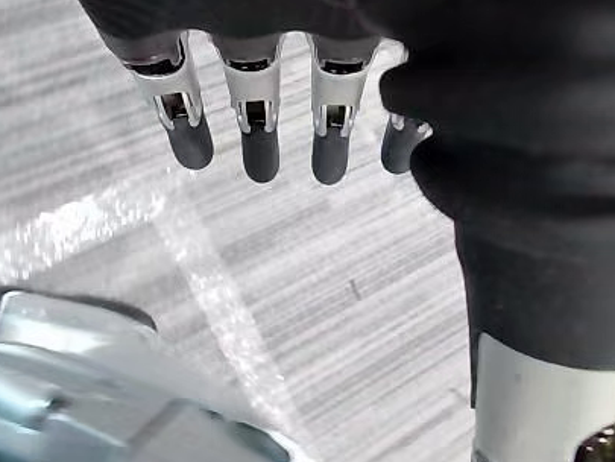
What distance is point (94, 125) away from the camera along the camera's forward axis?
21.48 inches

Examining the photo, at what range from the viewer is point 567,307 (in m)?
0.062

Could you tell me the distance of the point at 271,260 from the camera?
604 millimetres

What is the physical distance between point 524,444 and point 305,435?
22.47 inches

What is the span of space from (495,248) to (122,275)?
0.535 meters

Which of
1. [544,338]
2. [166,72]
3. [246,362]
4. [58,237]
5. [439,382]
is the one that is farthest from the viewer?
[439,382]

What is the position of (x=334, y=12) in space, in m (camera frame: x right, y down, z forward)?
(0.005, -0.040, 0.091)

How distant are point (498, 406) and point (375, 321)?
0.581 m

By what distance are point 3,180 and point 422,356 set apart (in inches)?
22.55

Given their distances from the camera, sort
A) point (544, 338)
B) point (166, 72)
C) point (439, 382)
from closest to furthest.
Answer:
1. point (544, 338)
2. point (166, 72)
3. point (439, 382)

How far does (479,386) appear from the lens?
0.263 ft

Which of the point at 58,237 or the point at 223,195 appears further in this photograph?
the point at 223,195

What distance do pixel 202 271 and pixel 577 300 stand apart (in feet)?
1.767

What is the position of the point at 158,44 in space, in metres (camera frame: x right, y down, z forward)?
(-0.035, -0.043, 0.115)

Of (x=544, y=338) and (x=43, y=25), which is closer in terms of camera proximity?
(x=544, y=338)

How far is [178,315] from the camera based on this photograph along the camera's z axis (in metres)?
0.555

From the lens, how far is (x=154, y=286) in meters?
0.549

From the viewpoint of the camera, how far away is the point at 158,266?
0.554 metres

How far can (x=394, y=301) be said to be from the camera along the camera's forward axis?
658 mm

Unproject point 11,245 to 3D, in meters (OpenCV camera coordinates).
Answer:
(-0.320, 0.017, 0.501)

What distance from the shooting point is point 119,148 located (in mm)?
552

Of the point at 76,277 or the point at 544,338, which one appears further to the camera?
the point at 76,277

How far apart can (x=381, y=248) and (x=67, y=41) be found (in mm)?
456
